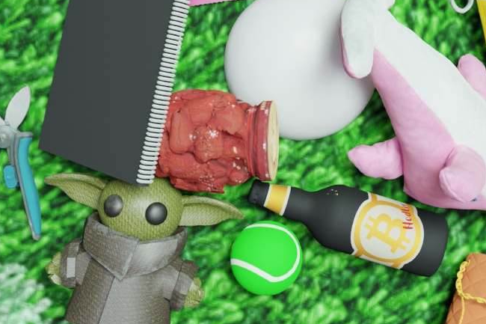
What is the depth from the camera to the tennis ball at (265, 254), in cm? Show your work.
Edges: (267, 221), (267, 295)
True size parallel to the image plane: about 6.8 cm
Apparent size = 295 - 221 = 74 px
Focal length: about 690 px
Depth = focal length * true size / apparent size = 690 * 6.8 / 74 = 63.4 cm
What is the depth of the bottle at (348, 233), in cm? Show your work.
Edges: (251, 188), (446, 248)
True size parallel to the image plane: about 18.8 cm
Apparent size = sqrt((446 - 251)^2 + (248 - 188)^2) = 204 px
Depth = focal length * true size / apparent size = 690 * 18.8 / 204 = 63.6 cm
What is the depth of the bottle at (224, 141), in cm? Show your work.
Edges: (161, 142), (278, 141)
True size parallel to the image plane: about 10.4 cm
Apparent size = sqrt((278 - 161)^2 + (142 - 141)^2) = 117 px
Depth = focal length * true size / apparent size = 690 * 10.4 / 117 = 61.3 cm
